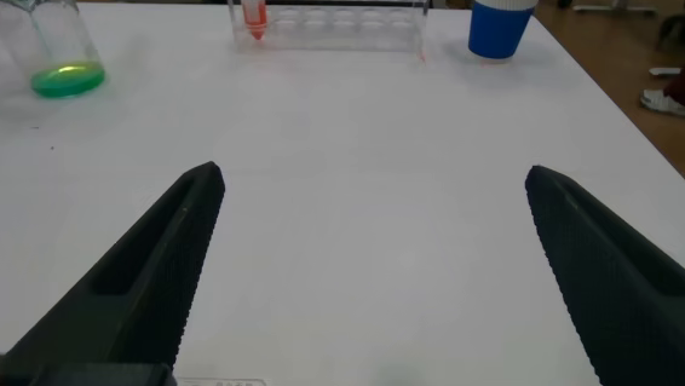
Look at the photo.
Input: what is distance of the surface at column 575, row 80 to the camera
A: 130.0 cm
B: 64.7 cm
C: 91.7 cm
D: 45.7 cm
Output: D
Input: Is the separation between the surface at column 186, row 140 and the camera under 60 cm?
A: No
B: Yes
Output: B
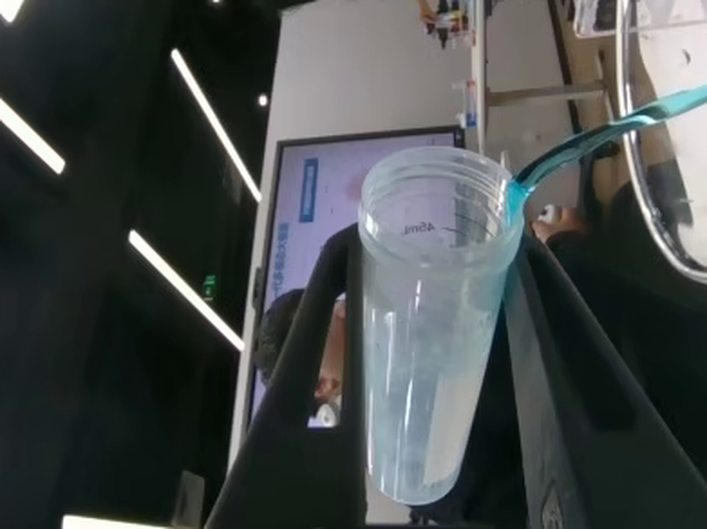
Input: what is distance of the surface at column 235, row 282 to the camera
A: 539.4 cm
B: 86.8 cm
C: 159.5 cm
D: 293.3 cm
Output: A
Input: Is the separation between the surface at column 603, row 69 and the camera under 200 cm?
A: No
B: Yes
Output: A
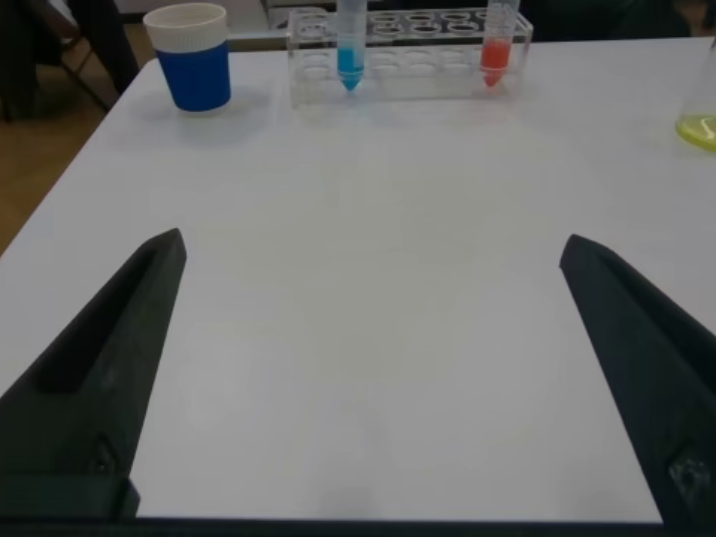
Input: what is distance of the surface at column 709, row 461 to the camera
A: 8.0 cm
B: 13.4 cm
Output: A
Input: Is the separation between the surface at column 3, row 61 and the camera under 70 cm?
A: No
B: Yes
Output: A
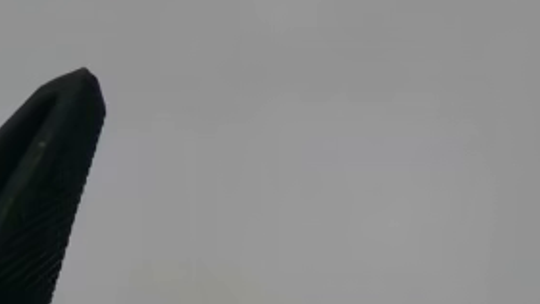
Input: what is distance of the surface at column 102, row 293 to the camera
A: 58.3 cm
B: 38.5 cm
C: 16.9 cm
D: 25.5 cm
Output: D
Input: Is the separation between the surface at column 510, row 45 and the camera under 24 cm?
A: Yes
B: No
Output: B
